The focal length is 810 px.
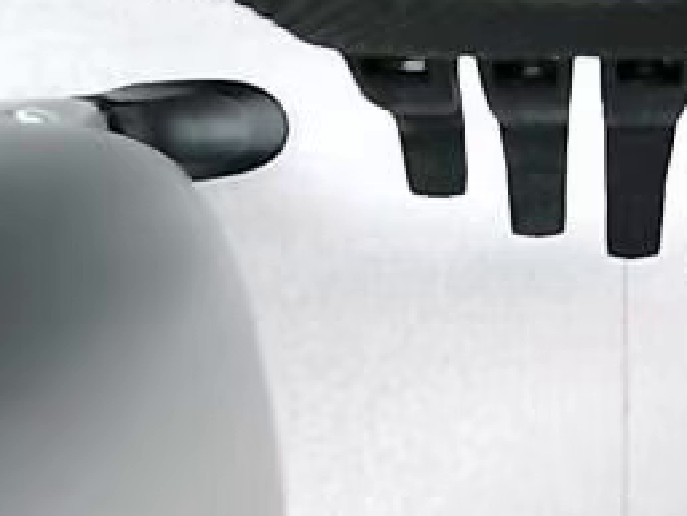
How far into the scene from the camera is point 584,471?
2.031ft

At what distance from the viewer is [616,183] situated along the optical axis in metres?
0.151

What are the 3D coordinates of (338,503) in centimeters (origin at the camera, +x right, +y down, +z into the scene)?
(-0.3, 17.7, 59.2)

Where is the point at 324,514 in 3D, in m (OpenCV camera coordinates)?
(-0.012, 0.183, 0.590)

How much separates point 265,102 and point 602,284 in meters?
0.280

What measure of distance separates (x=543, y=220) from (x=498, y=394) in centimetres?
46.8

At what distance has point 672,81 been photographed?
11.5cm

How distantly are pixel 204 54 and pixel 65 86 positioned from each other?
0.081 m

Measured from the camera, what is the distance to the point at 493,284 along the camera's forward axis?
1.982 feet

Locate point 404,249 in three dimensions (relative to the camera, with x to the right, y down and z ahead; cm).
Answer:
(4.5, -0.5, 59.3)

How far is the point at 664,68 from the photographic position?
11.1cm

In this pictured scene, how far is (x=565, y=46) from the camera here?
7.6 cm

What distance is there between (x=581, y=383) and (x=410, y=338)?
0.475 ft

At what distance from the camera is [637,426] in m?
0.623

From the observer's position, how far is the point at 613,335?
619mm

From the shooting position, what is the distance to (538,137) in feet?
0.455
